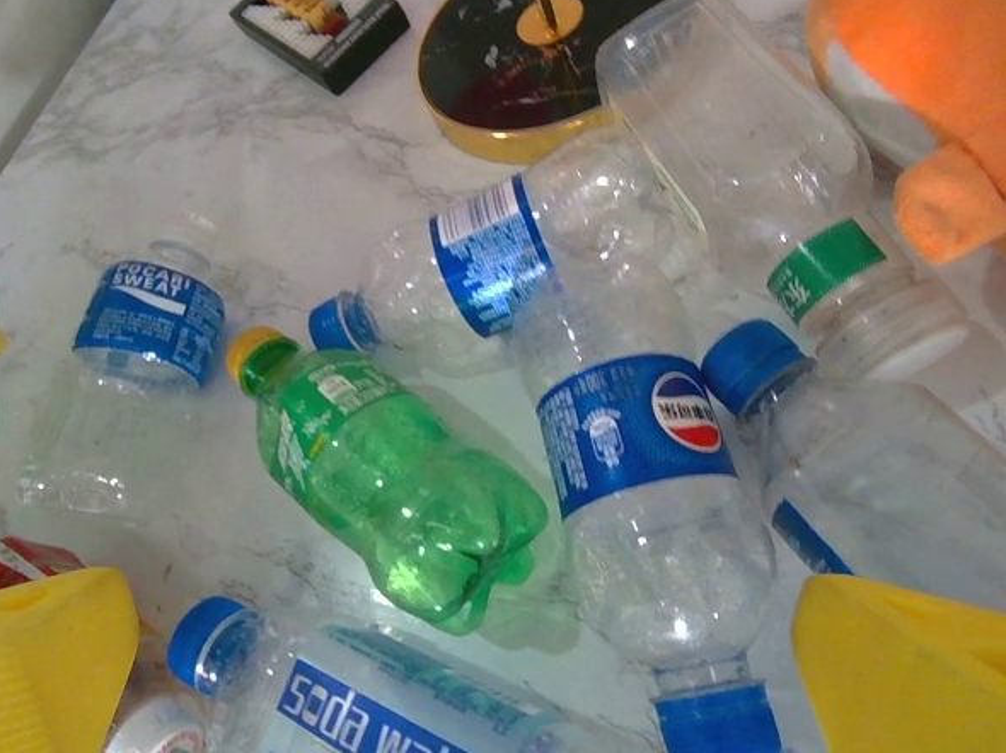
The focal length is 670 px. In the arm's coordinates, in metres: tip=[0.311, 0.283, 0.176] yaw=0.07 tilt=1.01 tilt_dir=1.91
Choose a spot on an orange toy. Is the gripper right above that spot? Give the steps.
Orange toy: at (921, 38)
Going straight down, the gripper lands at: (649, 682)
Offset right in the image ~ 0.117 m
Offset up in the image ~ 0.171 m
Image right, in the arm's axes = (cos(yaw), sin(yaw)) = (cos(0.07), sin(0.07)) = (0.998, 0.070)
Image up, in the arm's axes = (-sin(yaw), cos(yaw)) = (-0.070, 0.998)
Move = offset right * image right + offset up * image up = 0.117 * (0.998, 0.070) + 0.171 * (-0.070, 0.998) = (0.105, 0.179) m
Target = tip + move = (0.311, 0.283) + (0.105, 0.179) = (0.416, 0.462) m
Distance to move = sqrt(0.105**2 + 0.179**2) = 0.208 m
Lined up (within 0.02 m)? 0.208 >= 0.02, so no
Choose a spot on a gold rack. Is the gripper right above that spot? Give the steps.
Gold rack: at (495, 63)
Going straight down, the gripper lands at: (649, 682)
Offset right in the image ~ -0.036 m
Offset up in the image ~ 0.288 m
Image right, in the arm's axes = (cos(yaw), sin(yaw)) = (cos(0.07), sin(0.07)) = (0.998, 0.070)
Image up, in the arm's axes = (-sin(yaw), cos(yaw)) = (-0.070, 0.998)
Move = offset right * image right + offset up * image up = -0.036 * (0.998, 0.070) + 0.288 * (-0.070, 0.998) = (-0.056, 0.285) m
Target = tip + move = (0.311, 0.283) + (-0.056, 0.285) = (0.255, 0.568) m
Distance to move = sqrt((-0.056)**2 + 0.285**2) = 0.290 m
Lined up (within 0.02 m)? 0.290 >= 0.02, so no
